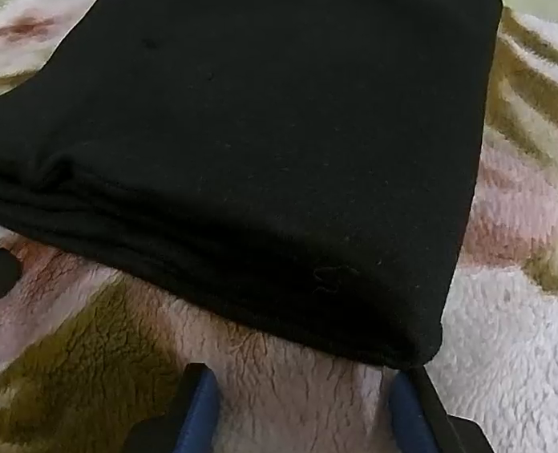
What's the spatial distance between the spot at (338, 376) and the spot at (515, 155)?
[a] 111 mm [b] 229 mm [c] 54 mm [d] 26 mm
[a] 111 mm
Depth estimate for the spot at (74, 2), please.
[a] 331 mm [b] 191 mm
[a] 331 mm
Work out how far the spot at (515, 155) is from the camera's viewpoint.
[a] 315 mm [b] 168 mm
[b] 168 mm
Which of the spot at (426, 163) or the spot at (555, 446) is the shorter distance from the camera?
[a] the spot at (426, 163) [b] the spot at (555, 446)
[b] the spot at (555, 446)
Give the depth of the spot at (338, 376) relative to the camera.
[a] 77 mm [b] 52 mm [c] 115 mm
[c] 115 mm
